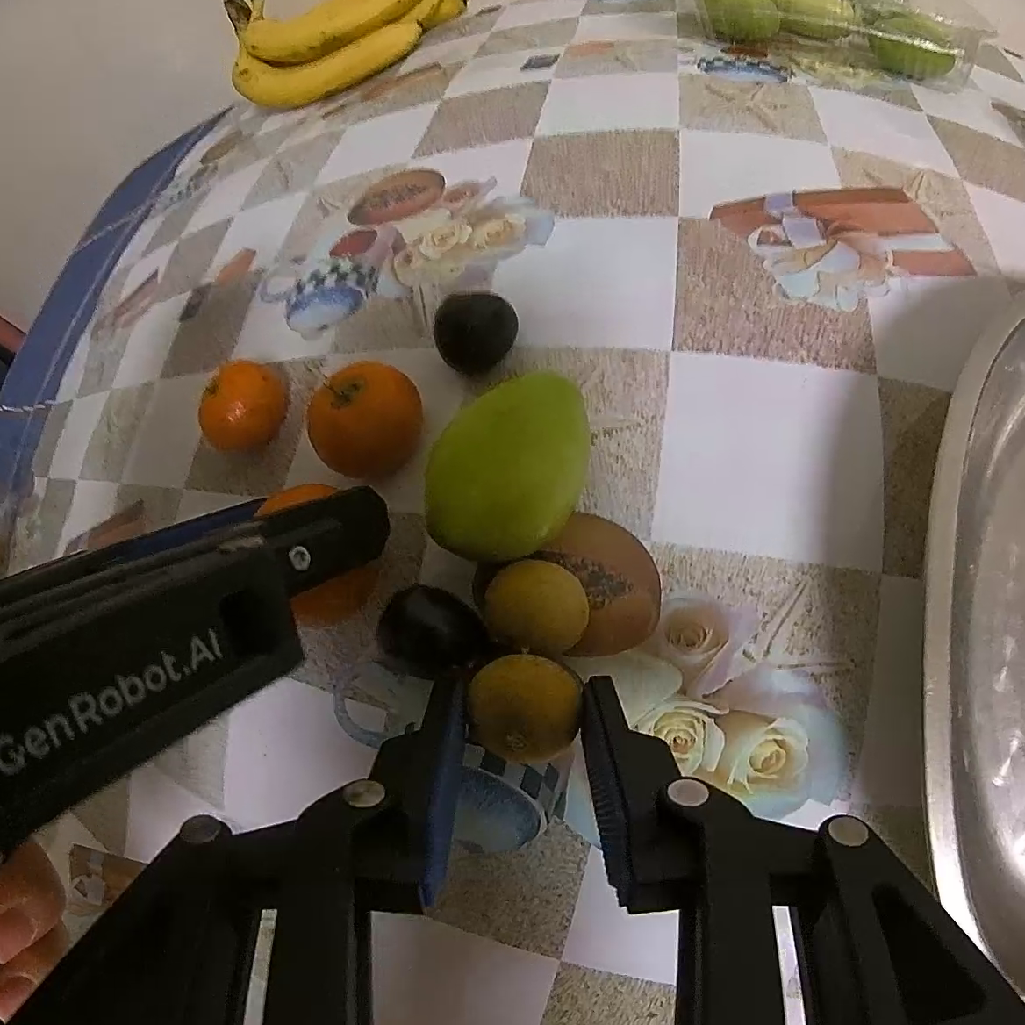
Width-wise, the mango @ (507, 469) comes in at 0.04 m.
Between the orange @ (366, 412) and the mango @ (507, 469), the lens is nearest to the mango.
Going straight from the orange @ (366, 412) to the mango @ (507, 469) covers 0.05 m.
